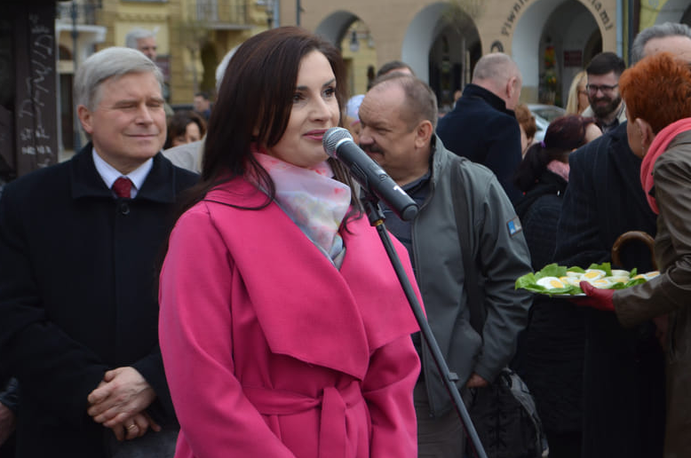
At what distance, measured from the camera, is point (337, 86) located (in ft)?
8.28

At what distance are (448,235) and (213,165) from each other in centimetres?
161

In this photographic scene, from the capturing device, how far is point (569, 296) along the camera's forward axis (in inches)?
144

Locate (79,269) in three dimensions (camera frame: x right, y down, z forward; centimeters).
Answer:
(-86, 13, 309)

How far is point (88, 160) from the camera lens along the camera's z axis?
3.24 metres

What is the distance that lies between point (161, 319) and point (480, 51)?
3175cm

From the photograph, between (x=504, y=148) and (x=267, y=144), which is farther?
(x=504, y=148)

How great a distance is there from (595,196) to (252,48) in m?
2.06

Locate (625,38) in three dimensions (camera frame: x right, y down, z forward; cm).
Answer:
(663, -451, 2285)

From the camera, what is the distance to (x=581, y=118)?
5328 millimetres

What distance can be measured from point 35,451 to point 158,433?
17.0 inches

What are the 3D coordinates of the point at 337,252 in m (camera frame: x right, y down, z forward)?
(-0.02, 0.06, 2.37)

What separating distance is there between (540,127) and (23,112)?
1319cm

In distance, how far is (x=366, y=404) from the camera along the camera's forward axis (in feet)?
7.85

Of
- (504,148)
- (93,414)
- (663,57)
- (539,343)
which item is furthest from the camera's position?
(504,148)

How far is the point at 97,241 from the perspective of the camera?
3.11 meters

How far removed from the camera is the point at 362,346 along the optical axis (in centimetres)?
227

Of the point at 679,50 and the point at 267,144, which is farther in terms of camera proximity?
the point at 679,50

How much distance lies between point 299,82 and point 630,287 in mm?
1709

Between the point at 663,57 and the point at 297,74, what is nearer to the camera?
the point at 297,74

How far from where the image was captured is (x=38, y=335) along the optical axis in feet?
9.89

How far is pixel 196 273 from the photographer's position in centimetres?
221

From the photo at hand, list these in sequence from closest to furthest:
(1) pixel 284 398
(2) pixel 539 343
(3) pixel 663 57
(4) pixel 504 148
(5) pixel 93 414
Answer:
1. (1) pixel 284 398
2. (5) pixel 93 414
3. (3) pixel 663 57
4. (2) pixel 539 343
5. (4) pixel 504 148
